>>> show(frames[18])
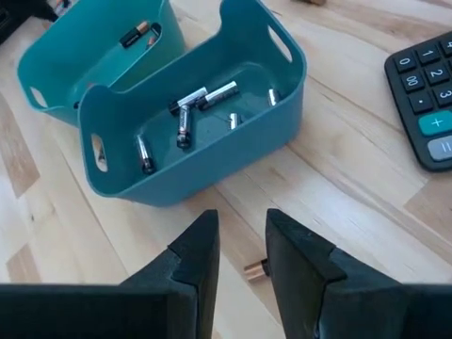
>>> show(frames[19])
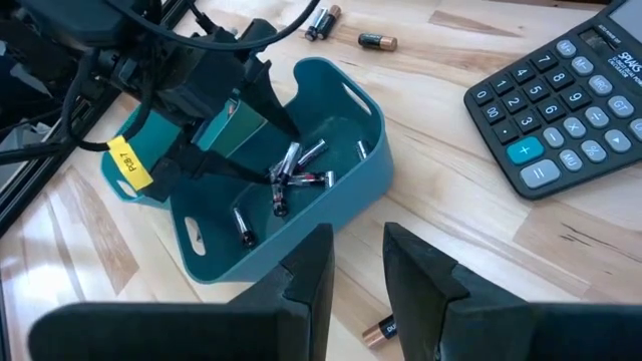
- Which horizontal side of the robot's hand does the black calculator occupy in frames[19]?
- right
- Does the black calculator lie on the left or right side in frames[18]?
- right
